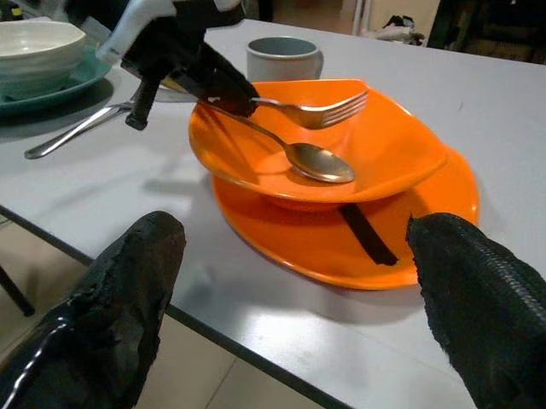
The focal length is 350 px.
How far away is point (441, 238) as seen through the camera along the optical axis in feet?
0.270

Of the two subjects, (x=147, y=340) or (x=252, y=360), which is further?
(x=252, y=360)

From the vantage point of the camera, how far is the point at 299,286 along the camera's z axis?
21.9 cm

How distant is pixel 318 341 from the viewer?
19.1 cm

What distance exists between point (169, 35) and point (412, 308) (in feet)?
0.708

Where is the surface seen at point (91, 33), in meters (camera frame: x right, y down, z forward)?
(-0.098, -0.093, 0.187)

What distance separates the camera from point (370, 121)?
30.1cm

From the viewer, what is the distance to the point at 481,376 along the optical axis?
69 millimetres

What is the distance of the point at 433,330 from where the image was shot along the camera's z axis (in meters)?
0.086

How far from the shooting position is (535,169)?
328 millimetres

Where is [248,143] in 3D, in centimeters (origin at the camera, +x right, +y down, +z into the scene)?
(-2.0, -5.1, 29.5)

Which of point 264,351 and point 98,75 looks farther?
point 98,75

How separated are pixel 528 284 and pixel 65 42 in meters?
0.542

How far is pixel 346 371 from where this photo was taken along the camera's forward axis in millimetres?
179

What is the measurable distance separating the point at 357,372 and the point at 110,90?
0.431m

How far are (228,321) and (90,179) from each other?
0.630ft

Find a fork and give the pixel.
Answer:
(316, 108)

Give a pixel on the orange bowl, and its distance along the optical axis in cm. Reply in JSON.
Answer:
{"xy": [393, 148], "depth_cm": 27.5}
